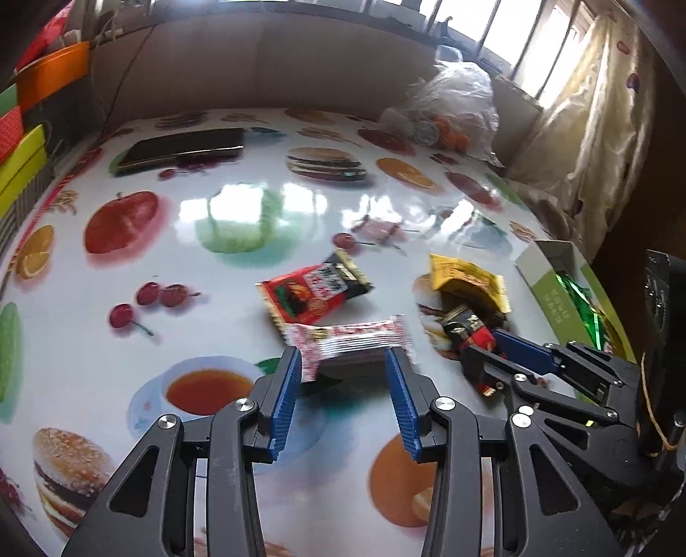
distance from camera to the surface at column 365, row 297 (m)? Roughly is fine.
The depth is 0.18m.
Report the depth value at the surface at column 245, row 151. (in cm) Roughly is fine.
26cm from the camera.
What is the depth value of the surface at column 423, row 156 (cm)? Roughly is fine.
The camera is 37cm from the surface at column 423, row 156.
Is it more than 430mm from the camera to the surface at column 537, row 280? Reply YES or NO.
NO.
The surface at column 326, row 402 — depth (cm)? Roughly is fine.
Around 13cm.
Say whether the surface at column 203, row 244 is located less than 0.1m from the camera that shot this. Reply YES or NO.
NO.
